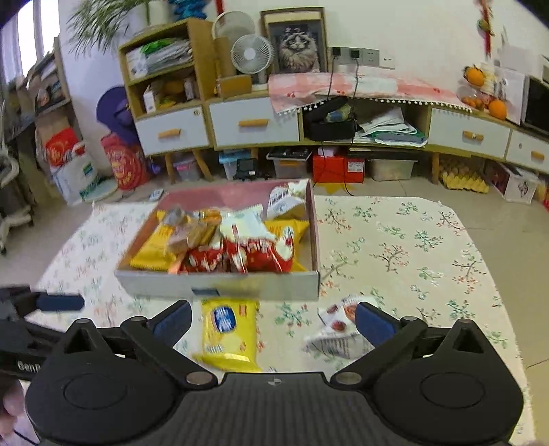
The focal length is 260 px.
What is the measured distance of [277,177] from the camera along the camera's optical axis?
1141 millimetres

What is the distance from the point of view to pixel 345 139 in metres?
0.932

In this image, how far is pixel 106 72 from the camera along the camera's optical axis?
1.000 m

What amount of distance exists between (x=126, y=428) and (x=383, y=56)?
1349 millimetres

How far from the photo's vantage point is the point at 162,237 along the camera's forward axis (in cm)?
31.5

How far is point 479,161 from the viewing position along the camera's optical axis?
1038 millimetres

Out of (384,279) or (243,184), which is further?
(243,184)

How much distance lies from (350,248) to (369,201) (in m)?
0.122

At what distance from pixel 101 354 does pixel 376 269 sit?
11.76 inches

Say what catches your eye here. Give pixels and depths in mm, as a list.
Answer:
- fan [252,55]: 846 mm
- white packet [337,326]: 203 mm
- yellow packet [228,333]: 224 mm
- box [219,286]: 262 mm

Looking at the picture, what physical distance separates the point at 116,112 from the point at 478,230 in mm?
1724

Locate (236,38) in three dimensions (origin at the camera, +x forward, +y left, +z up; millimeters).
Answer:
(862, 176, 917)

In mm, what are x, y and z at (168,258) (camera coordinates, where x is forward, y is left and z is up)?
(309, 138, -21)

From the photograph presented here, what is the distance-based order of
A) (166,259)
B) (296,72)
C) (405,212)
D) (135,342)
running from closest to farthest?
(135,342) < (166,259) < (405,212) < (296,72)

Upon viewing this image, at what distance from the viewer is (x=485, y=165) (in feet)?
3.416

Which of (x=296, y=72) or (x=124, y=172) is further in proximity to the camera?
(x=124, y=172)

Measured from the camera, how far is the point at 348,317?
0.203m

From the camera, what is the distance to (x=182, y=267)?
10.26 inches
